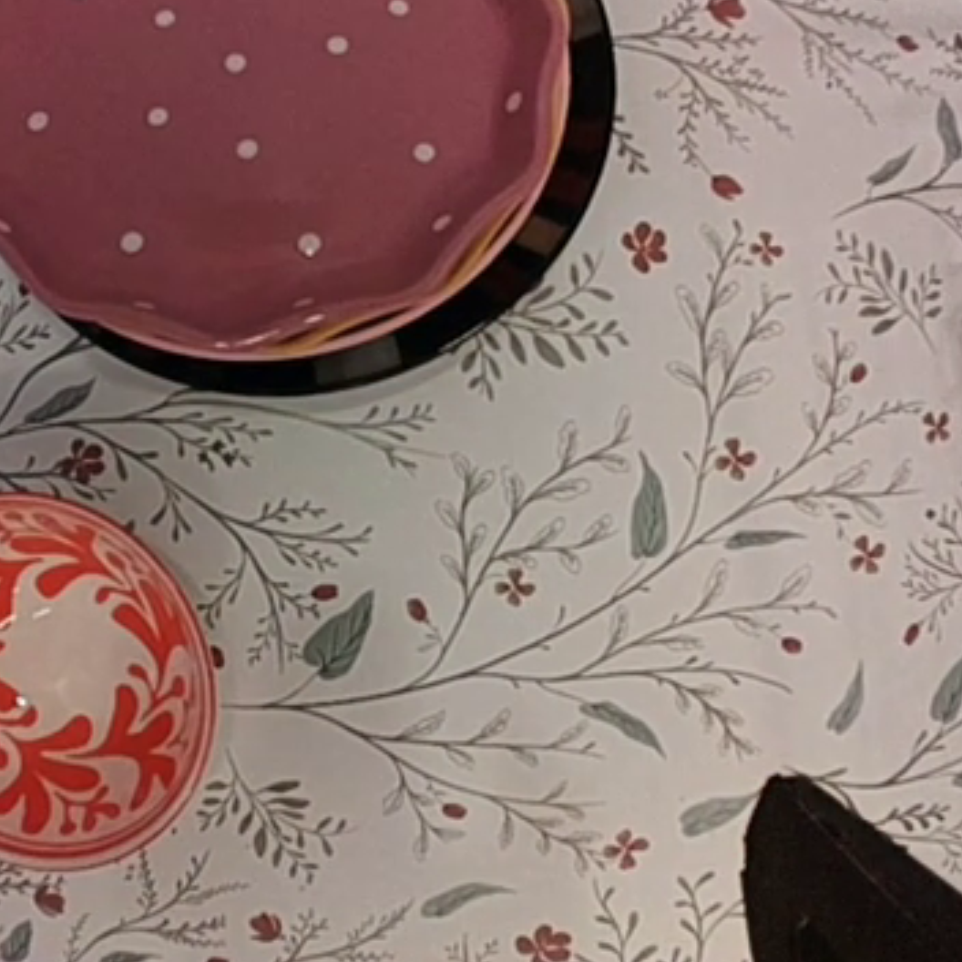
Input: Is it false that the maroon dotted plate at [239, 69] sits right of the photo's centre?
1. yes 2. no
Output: 1
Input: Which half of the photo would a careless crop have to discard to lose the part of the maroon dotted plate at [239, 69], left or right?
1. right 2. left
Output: 2
